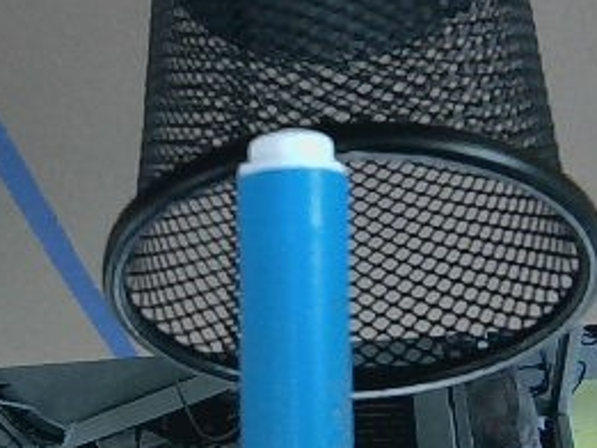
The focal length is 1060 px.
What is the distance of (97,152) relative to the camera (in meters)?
0.317

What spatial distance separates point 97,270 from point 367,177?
0.540 feet

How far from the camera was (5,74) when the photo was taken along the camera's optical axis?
28.6 centimetres

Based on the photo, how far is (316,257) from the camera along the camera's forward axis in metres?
0.134

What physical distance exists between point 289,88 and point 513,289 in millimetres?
73

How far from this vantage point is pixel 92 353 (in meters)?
0.427

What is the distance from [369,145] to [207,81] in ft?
0.122

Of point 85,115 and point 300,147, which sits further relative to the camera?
point 85,115

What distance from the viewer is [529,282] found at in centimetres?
22.7

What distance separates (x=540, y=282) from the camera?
8.97 inches

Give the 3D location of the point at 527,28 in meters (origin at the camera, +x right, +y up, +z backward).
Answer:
(0.044, 0.038, -0.209)

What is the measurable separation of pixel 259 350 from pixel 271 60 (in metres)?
0.075

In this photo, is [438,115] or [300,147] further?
[438,115]

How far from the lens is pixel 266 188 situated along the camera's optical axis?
13.5 cm

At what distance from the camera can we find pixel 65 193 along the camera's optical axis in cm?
33.4

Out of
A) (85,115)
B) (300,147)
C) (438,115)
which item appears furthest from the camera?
(85,115)

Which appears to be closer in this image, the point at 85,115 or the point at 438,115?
the point at 438,115

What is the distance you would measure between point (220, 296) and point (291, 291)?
0.309 feet

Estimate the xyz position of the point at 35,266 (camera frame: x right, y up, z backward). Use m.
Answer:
(-0.094, -0.015, -0.372)

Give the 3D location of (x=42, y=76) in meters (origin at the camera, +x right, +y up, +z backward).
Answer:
(-0.071, 0.041, -0.288)

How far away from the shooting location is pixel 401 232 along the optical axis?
0.236 m

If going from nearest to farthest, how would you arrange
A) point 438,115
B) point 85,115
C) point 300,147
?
1. point 300,147
2. point 438,115
3. point 85,115
